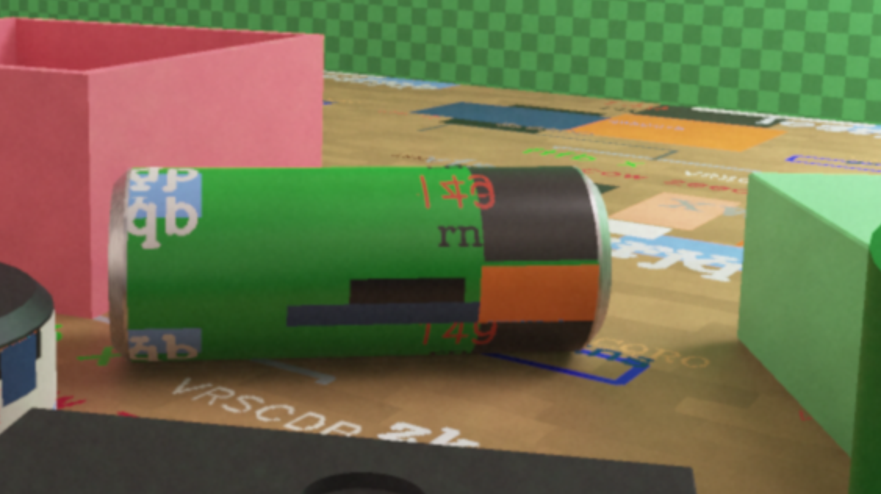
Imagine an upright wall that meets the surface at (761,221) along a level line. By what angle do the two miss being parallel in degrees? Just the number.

0

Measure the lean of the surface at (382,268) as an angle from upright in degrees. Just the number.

11

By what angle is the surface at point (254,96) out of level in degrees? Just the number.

90

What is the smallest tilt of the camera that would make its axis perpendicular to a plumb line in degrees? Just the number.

14

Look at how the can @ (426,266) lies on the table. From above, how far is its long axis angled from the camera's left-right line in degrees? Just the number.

10

